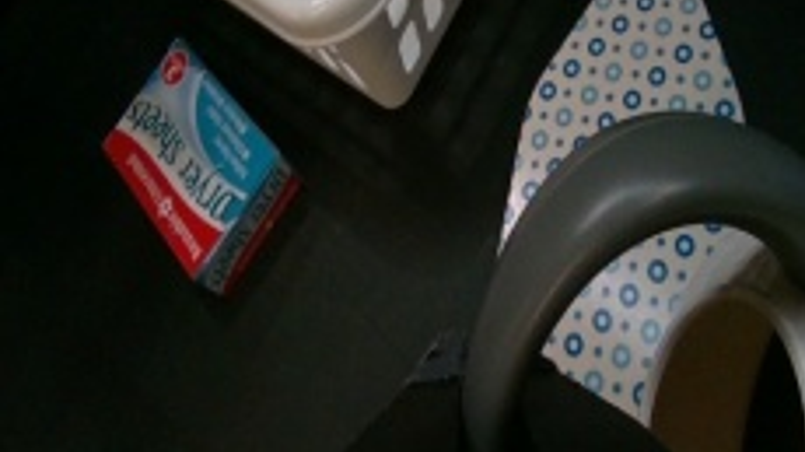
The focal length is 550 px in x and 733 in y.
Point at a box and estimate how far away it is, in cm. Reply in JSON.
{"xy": [208, 176], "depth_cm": 34.7}
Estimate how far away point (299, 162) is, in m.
0.372
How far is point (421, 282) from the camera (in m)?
0.328
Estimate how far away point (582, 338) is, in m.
0.282
